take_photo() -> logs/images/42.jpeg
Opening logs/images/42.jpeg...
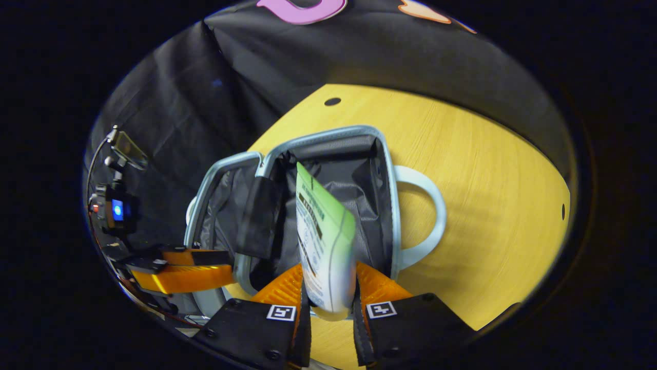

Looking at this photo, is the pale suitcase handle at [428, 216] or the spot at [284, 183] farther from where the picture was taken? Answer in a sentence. Given the pale suitcase handle at [428, 216] and the spot at [284, 183], the farther one from the lens is the spot at [284, 183].
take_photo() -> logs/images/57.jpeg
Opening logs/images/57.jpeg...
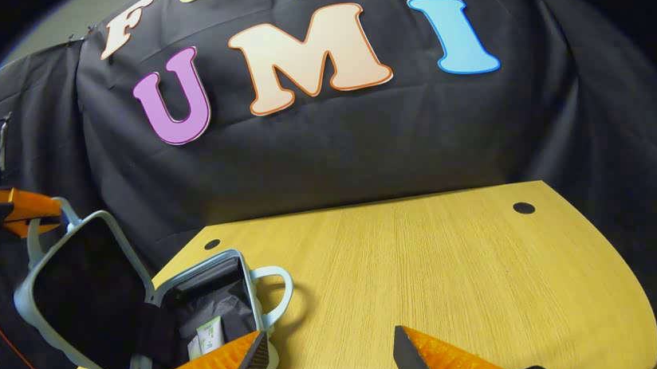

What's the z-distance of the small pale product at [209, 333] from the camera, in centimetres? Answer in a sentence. The depth of the small pale product at [209, 333] is 32.1 centimetres.
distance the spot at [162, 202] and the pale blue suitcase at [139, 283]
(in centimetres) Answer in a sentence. The 3D distance between the spot at [162, 202] and the pale blue suitcase at [139, 283] comes to 50.9 centimetres.
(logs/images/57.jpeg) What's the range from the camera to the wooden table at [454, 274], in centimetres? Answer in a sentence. From the lens, the wooden table at [454, 274] is about 36.7 centimetres away.
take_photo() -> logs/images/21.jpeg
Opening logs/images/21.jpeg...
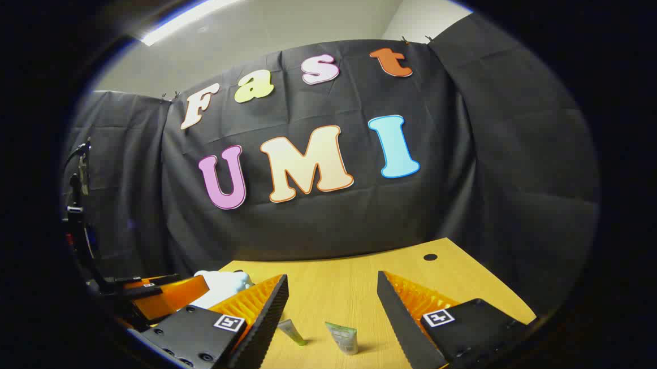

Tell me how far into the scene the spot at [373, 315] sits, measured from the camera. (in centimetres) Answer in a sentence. The camera is separated from the spot at [373, 315] by 35.4 centimetres.
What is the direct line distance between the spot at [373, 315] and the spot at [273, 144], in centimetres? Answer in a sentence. Taking depth into account, the spot at [373, 315] and the spot at [273, 144] are 82.7 centimetres apart.
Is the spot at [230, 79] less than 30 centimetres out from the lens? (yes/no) no
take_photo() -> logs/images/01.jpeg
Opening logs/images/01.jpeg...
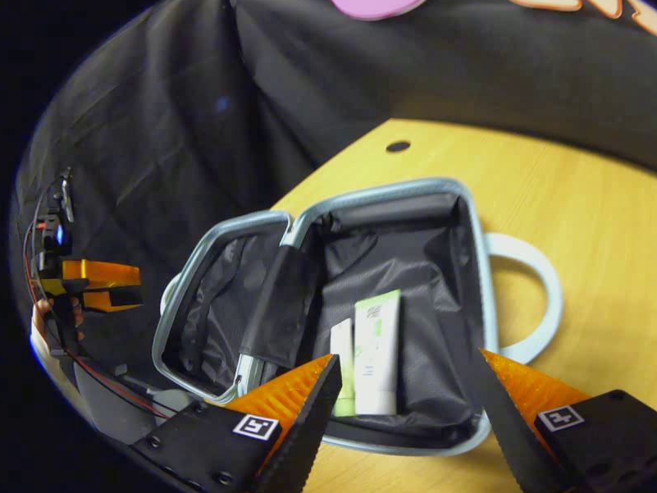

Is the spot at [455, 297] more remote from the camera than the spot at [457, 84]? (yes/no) no
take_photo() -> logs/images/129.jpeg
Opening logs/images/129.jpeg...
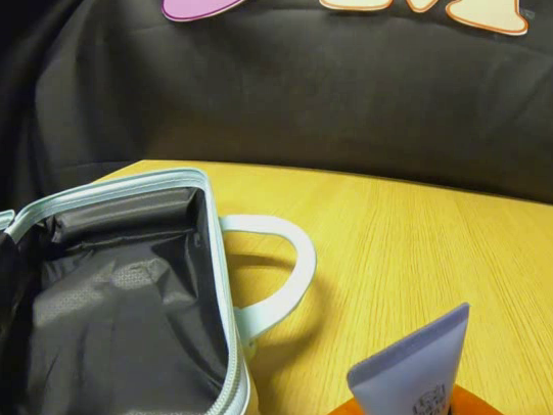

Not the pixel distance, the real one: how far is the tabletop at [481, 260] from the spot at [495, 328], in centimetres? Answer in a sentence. The distance from the tabletop at [481, 260] to the spot at [495, 328] is 11.7 centimetres.
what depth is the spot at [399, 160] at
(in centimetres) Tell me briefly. The spot at [399, 160] sits 51.6 centimetres from the camera.
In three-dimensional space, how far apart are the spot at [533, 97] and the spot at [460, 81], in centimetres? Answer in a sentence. Going straight from the spot at [533, 97] to the spot at [460, 81] covers 12.5 centimetres.
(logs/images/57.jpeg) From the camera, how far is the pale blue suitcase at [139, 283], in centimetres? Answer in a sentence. From the look of it, the pale blue suitcase at [139, 283] is 36.9 centimetres from the camera.
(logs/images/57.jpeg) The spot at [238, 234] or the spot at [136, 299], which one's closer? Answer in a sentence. Between the spot at [136, 299] and the spot at [238, 234], the one closer to the camera is the spot at [136, 299].
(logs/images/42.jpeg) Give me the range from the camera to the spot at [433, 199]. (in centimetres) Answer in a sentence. The z-distance from the camera to the spot at [433, 199] is 20.4 centimetres.
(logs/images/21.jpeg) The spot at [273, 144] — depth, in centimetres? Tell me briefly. The depth of the spot at [273, 144] is 77.7 centimetres.
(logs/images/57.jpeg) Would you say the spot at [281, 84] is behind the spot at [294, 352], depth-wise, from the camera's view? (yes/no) yes
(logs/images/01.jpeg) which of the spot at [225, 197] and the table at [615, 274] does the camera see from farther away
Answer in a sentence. Comparing how far the spot at [225, 197] and the table at [615, 274] are from the camera, the farther is the spot at [225, 197].
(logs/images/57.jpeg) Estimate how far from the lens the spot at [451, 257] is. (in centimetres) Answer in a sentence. The image puts the spot at [451, 257] at a depth of 41.3 centimetres.
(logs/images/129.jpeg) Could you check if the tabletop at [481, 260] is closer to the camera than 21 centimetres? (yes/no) no
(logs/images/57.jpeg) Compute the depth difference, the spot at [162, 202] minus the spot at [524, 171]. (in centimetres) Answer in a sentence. The additional distance from the camera to the spot at [162, 202], beyond the spot at [524, 171], is 20.9 centimetres.
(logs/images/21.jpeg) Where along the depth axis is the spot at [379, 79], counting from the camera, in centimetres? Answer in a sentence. The camera sees the spot at [379, 79] at a depth of 73.1 centimetres.
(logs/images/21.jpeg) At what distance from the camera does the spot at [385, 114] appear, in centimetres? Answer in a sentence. From the look of it, the spot at [385, 114] is 73.2 centimetres from the camera.
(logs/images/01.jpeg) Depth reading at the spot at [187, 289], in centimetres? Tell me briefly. The spot at [187, 289] is at a depth of 42.0 centimetres.
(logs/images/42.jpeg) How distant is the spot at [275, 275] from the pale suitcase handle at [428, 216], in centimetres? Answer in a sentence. In the real scene, the pale suitcase handle at [428, 216] and the spot at [275, 275] are separated by 28.7 centimetres, point to point.
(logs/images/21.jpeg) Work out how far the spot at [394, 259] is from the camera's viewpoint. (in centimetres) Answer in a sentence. Looking through the camera, the spot at [394, 259] is about 63.9 centimetres away.
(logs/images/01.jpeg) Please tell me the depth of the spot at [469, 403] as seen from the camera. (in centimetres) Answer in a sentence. The z-distance from the camera to the spot at [469, 403] is 16.2 centimetres.
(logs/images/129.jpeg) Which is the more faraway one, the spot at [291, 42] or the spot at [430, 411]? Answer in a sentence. Measured from the camera, the farther of the spot at [291, 42] and the spot at [430, 411] is the spot at [291, 42].
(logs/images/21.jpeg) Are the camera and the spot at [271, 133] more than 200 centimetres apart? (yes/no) no
